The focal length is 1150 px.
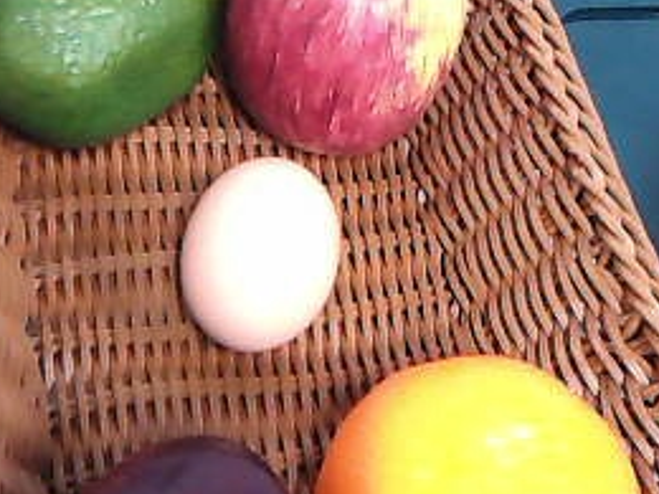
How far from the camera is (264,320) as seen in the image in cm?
30.7

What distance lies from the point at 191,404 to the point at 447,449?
8.6 centimetres

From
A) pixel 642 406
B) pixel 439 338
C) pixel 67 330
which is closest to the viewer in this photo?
pixel 642 406

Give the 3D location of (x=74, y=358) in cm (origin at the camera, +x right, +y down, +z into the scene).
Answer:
(-7.1, 3.1, 31.8)

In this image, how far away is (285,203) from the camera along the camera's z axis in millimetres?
314

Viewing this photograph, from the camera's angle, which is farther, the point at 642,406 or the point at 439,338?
the point at 439,338

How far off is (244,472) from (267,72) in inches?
5.39

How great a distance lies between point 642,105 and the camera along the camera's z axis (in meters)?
0.438

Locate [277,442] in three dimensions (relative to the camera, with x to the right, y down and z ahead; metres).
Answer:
(-0.014, 0.054, 0.317)

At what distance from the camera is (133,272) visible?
338 mm

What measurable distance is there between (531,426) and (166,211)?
0.138m

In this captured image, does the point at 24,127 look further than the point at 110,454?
Yes

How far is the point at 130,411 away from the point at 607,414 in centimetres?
12.9

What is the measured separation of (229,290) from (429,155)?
102 mm

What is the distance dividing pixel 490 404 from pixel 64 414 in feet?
0.379

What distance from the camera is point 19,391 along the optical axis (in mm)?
293

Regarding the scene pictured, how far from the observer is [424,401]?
0.893ft

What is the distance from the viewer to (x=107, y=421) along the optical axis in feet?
1.009

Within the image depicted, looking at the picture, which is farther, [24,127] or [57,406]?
[24,127]

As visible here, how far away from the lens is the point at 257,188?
1.037ft

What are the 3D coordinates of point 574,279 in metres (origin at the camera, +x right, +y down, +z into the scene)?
(0.068, 0.009, 0.325)

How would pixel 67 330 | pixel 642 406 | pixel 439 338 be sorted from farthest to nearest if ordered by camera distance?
pixel 439 338, pixel 67 330, pixel 642 406

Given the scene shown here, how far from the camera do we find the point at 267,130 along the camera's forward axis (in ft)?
1.189
